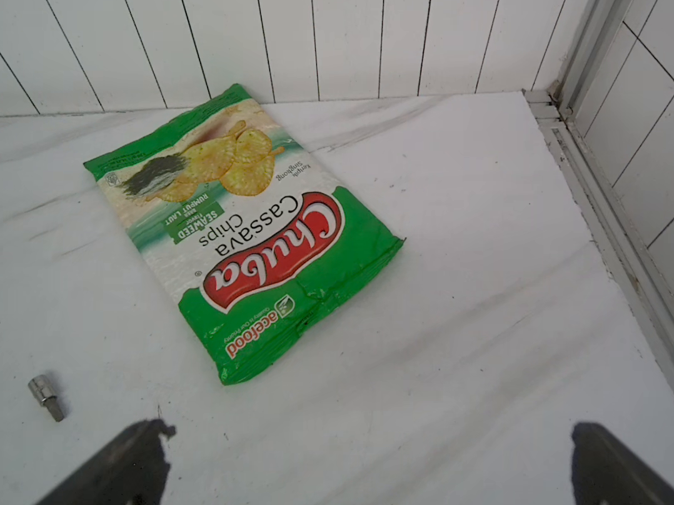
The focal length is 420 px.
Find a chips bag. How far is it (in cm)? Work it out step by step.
Location: (256, 238)
Endpoints: (157, 277), (324, 170)
Apparent size = √((324 − 157)² + (277 − 170)²) = 198 px
True size ≈ 17.1 cm
Depth = focal length × true size ÷ apparent size = 420 × 17.1 ÷ 198 = 36.3 cm
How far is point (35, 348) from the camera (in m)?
0.33
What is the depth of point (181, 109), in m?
0.50
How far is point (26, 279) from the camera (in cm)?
36.1
